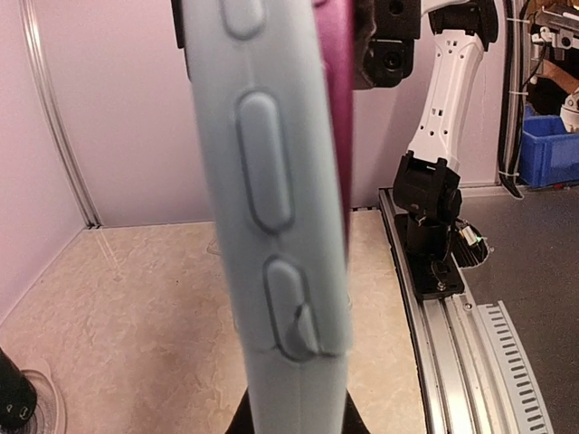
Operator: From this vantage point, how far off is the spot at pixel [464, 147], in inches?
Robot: Roughly 22.6 in.
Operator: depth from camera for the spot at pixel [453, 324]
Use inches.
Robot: The spot at pixel [453, 324] sits about 13.3 in away.
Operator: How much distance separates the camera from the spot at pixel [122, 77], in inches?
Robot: That's 22.3 in.
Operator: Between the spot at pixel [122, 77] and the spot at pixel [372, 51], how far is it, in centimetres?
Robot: Best guess: 64.2 cm.
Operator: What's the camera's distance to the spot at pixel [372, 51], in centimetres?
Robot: Its depth is about 10.9 cm.
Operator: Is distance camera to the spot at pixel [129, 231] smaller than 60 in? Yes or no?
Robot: Yes
